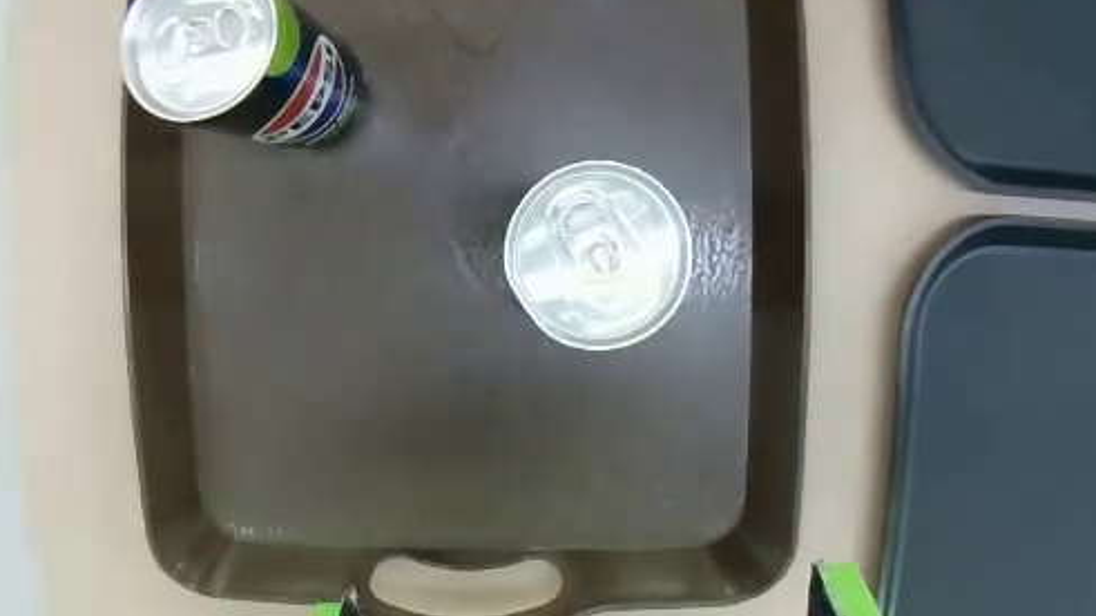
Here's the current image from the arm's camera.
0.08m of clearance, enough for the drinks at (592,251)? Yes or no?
Yes
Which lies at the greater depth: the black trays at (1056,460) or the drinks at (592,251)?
The black trays
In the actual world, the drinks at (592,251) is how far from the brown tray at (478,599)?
7.7in
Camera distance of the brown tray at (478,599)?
13.9in
